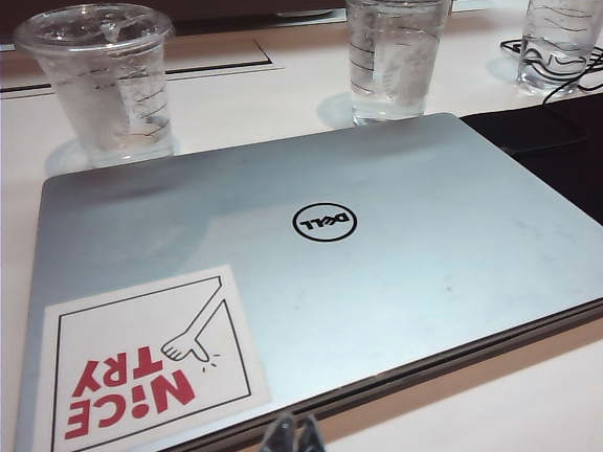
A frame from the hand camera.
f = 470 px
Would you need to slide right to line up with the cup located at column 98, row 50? no
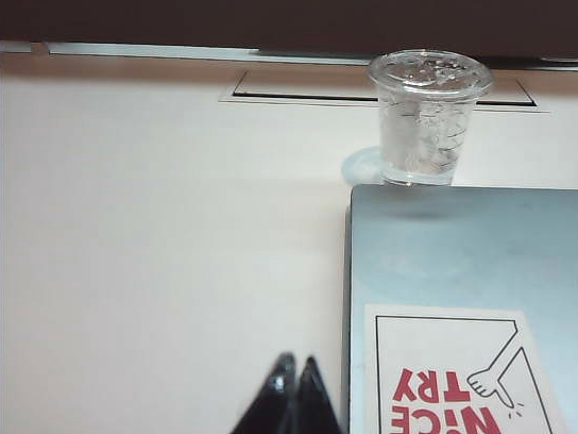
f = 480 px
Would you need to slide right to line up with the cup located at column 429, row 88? yes
